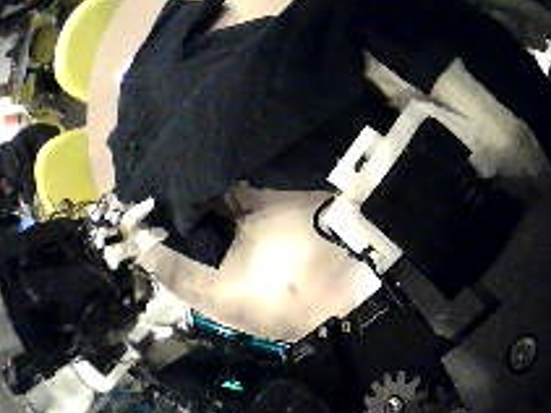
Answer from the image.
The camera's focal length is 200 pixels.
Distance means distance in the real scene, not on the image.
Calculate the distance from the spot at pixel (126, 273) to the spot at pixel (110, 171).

34.4 cm

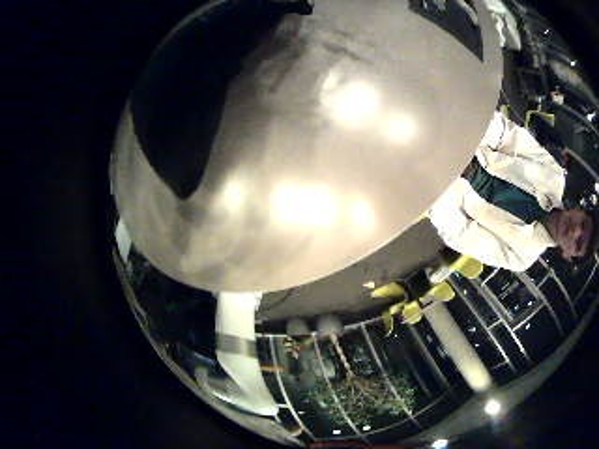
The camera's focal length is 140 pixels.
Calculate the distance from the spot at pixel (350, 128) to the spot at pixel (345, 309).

314.5 cm

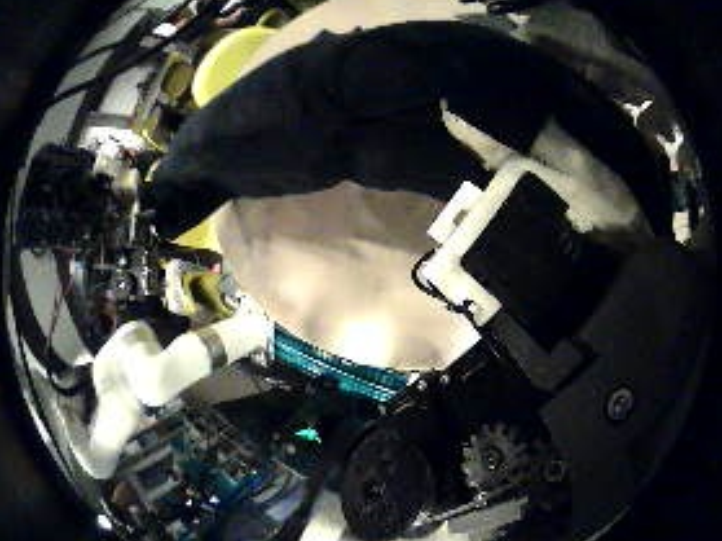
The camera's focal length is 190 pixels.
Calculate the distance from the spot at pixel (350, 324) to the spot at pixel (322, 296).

6.4 cm

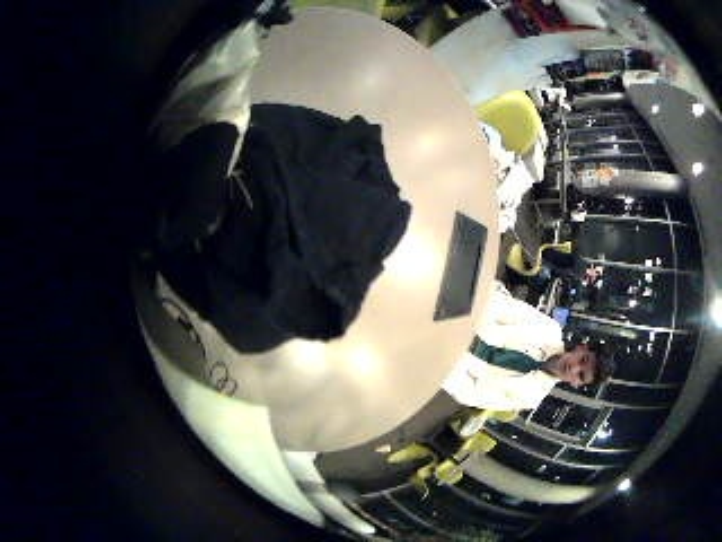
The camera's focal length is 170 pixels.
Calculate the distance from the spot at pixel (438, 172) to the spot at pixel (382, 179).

12.3 cm

